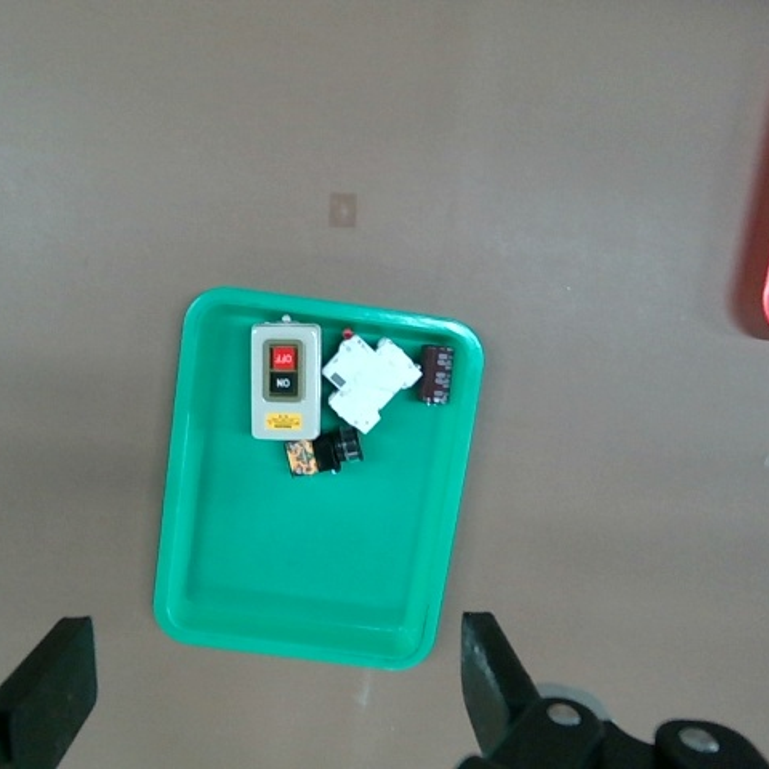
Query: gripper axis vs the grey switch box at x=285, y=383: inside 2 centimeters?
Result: No.
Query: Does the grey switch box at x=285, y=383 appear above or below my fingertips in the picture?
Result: Above.
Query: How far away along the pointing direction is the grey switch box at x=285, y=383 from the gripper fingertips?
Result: 36.1 centimeters.
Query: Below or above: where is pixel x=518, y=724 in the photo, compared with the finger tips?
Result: Below.
